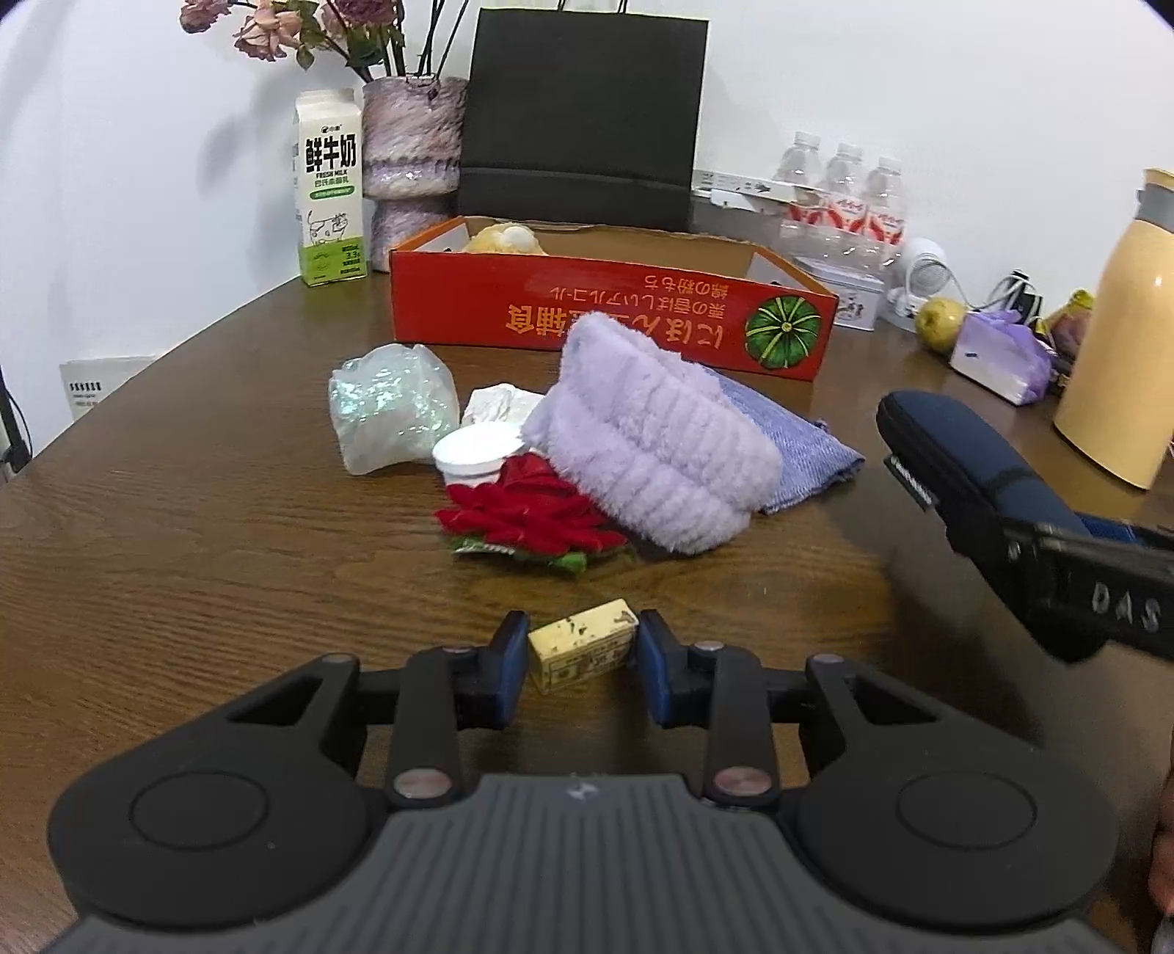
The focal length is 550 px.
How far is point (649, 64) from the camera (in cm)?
44.5
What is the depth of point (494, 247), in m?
0.355
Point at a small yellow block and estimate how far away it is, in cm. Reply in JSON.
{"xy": [588, 643], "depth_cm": 14.2}
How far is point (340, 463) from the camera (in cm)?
25.0
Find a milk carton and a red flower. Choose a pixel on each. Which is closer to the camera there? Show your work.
Milk carton: at (328, 124), depth ≈ 44.6 cm
Red flower: at (532, 508), depth ≈ 17.8 cm
Depths: 17.8 < 44.6
Closer: red flower
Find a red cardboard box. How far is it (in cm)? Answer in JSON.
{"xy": [723, 303], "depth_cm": 36.1}
